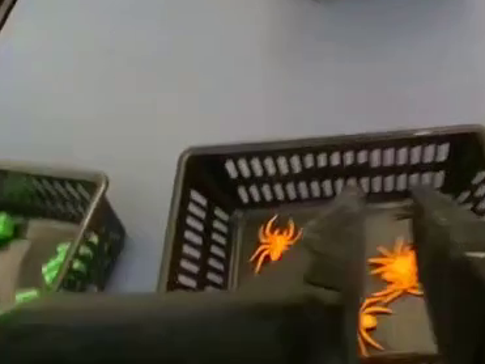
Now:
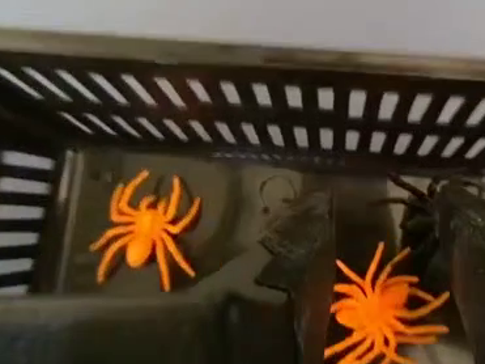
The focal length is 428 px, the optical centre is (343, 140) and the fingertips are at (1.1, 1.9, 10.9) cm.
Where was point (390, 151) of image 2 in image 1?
[394, 186]
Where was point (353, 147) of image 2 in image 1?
[378, 187]
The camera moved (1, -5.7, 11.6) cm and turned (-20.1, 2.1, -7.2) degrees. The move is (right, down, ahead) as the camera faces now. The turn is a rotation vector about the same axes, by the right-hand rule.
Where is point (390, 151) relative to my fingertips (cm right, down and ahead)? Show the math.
In image 1: (394, 186)
Lens distortion: small
Corrected for the turn = (394, 186) rotated by (20.1, -2.1, 7.2) degrees = (382, 39)
Disparity in y = 39 - 151 = -112 px
Pixels from centre = 39 - 140 = -101 px
Depth = (focal length * move down - pixels from centre * move ahead) / disparity = (428 * (-5.7) - (-101) * 11.6) / (-112) = (-2439.6 - (-1171.6)) / (-112) = -1268 / (-112) = 11.3 cm
Right of the camera = (x - centre x) * depth / focal length = (390 - 343) * 11.3 / 428 = 1.2 cm
Down from the camera = (y - centre y) * depth / focal length = (151 - 140) * 11.3 / 428 = 0.3 cm
Offset = (right, down, depth) - fingertips = (1.2, 0.3, 11.3) - (1.1, 1.9, 10.9) = (0.1, -1.6, 0.4) cm
Between the fingers? maybe
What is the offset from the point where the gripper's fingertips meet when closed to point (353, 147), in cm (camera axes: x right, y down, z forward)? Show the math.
In image 1: (378, 187)
Lens distortion: small
Corrected for the turn = (378, 187) rotated by (20.1, -2.1, 7.2) degrees = (366, 38)
Disparity in y = 38 - 147 = -109 px
Pixels from centre = 38 - 140 = -102 px
Depth = (focal length * move down - pixels from centre * move ahead) / disparity = (428 * (-5.7) - (-102) * 11.6) / (-109) = (-2439.6 - (-1183.2)) / (-109) = -1256.4 / (-109) = 11.5 cm
Right of the camera = (x - centre x) * depth / focal length = (353 - 343) * 11.5 / 428 = 0.3 cm
Down from the camera = (y - centre y) * depth / focal length = (147 - 140) * 11.5 / 428 = 0.2 cm
Offset = (right, down, depth) - fingertips = (0.3, 0.2, 11.5) - (1.1, 1.9, 10.9) = (-0.8, -1.7, 0.6) cm
Between the fingers? maybe
